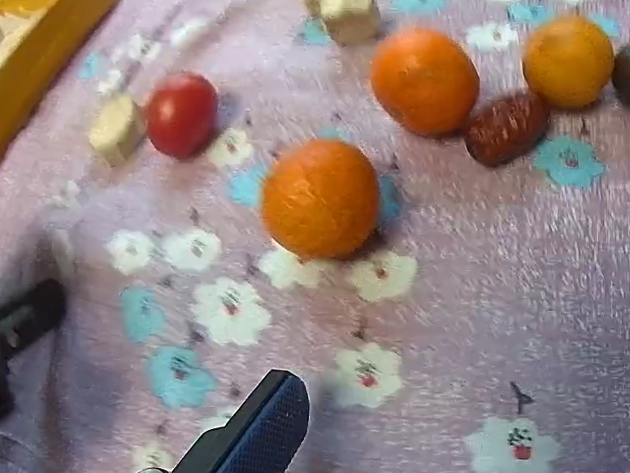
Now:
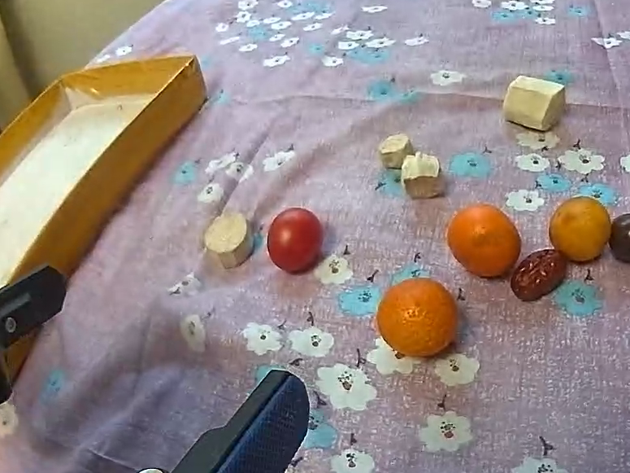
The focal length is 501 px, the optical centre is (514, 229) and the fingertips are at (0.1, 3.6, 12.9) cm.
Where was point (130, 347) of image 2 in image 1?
[8, 285]
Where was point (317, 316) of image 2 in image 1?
[202, 212]
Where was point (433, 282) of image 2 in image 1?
[342, 146]
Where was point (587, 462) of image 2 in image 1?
[586, 422]
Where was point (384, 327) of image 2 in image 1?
[267, 216]
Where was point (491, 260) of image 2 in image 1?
[433, 107]
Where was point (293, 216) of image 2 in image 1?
[180, 84]
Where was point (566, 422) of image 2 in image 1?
[551, 356]
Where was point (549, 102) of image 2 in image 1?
out of view
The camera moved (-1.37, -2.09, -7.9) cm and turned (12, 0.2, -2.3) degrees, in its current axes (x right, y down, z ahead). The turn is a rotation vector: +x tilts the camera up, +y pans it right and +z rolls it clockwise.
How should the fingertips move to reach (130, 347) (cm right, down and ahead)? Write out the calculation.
Same point in image 1: (8, 285)
Lens distortion: too large to triangulate
Depth ≈ 20.1 cm
Right of the camera ≈ -20.3 cm
Down from the camera ≈ 6.2 cm
Offset = (right, down, depth) − fingertips = (-20.3, 6.2, 20.1) − (0.1, 3.6, 12.9) = (-20.4, 2.6, 7.2) cm
Between the fingers? no
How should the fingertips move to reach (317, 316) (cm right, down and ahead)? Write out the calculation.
Same point in image 1: (202, 212)
Lens distortion: too large to triangulate
Depth ≈ 22.6 cm
Right of the camera ≈ -9.5 cm
Down from the camera ≈ 4.2 cm
Offset = (right, down, depth) − fingertips = (-9.5, 4.2, 22.6) − (0.1, 3.6, 12.9) = (-9.6, 0.6, 9.7) cm
Between the fingers? no
